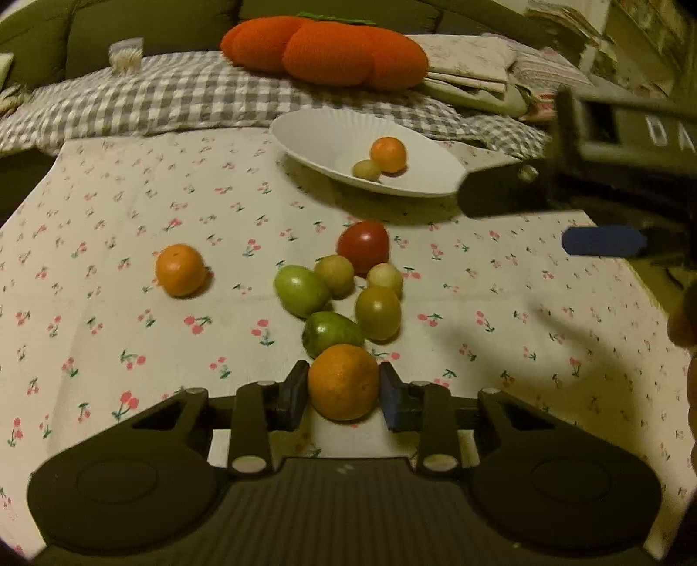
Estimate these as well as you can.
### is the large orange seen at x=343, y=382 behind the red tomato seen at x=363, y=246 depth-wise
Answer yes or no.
No.

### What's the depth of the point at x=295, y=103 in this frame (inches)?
I'd estimate 15.7 inches.

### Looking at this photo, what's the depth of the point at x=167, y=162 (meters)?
It's roughly 0.314 meters from the lens.

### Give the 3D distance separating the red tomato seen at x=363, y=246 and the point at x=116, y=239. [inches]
The distance is about 8.0 inches.

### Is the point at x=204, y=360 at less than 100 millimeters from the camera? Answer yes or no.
No.

